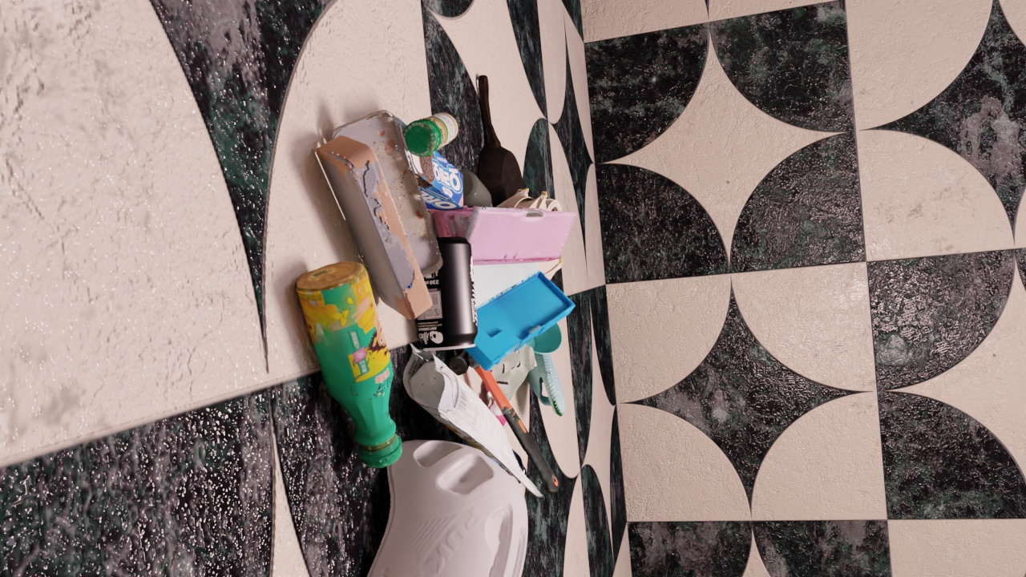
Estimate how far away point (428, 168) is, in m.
0.910
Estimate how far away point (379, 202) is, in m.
0.760
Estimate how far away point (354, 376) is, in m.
0.696
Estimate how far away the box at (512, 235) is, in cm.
112.5
